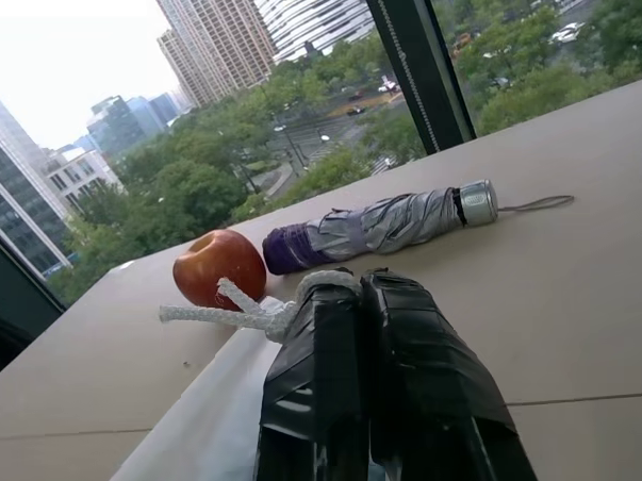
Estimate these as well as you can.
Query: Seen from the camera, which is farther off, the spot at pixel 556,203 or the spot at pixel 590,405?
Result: The spot at pixel 556,203
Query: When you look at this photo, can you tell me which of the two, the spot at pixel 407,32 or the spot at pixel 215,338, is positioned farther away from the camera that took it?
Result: The spot at pixel 407,32
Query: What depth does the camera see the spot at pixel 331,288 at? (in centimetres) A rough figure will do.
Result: 9 centimetres
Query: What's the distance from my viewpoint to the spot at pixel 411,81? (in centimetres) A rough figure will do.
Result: 67 centimetres
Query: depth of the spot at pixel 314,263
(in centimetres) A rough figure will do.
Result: 40 centimetres
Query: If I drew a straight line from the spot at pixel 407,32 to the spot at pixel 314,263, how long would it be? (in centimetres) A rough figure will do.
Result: 44 centimetres
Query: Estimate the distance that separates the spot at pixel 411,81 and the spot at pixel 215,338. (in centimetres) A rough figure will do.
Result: 50 centimetres
